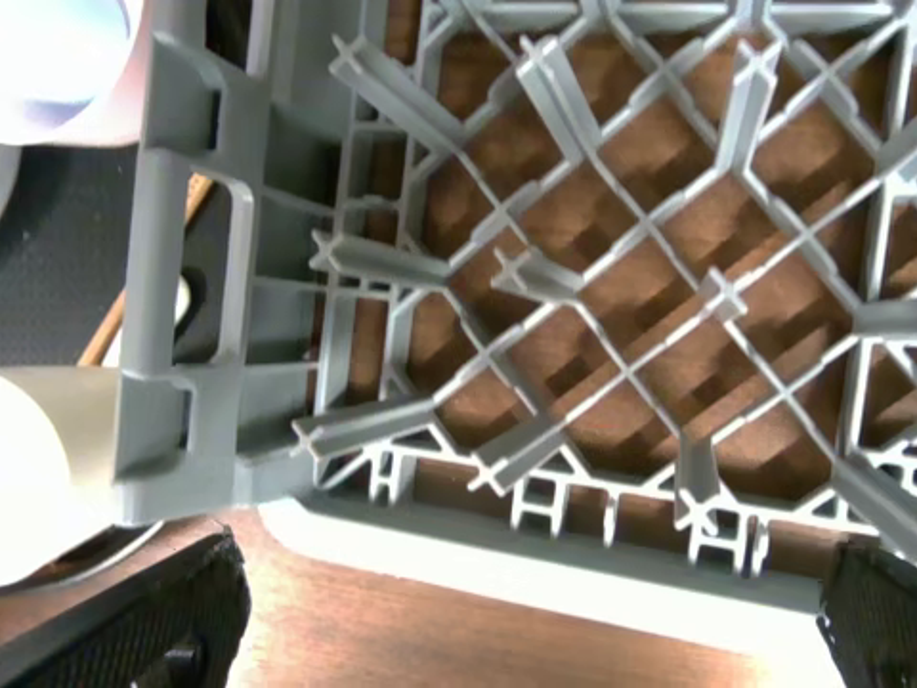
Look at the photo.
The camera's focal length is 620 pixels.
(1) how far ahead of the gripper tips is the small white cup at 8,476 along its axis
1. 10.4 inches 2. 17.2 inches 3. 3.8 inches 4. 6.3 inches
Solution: 3
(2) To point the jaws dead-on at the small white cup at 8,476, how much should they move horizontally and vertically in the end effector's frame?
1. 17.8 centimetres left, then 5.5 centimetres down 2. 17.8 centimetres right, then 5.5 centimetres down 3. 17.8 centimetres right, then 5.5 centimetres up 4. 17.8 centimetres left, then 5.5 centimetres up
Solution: 1
